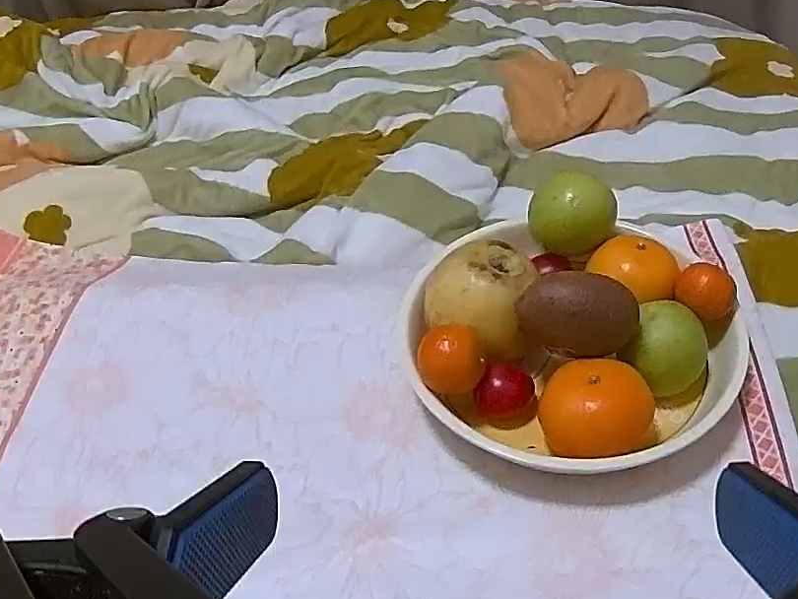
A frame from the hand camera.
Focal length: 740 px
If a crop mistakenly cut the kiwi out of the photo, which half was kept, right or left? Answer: Left
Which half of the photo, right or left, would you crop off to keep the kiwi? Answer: Left
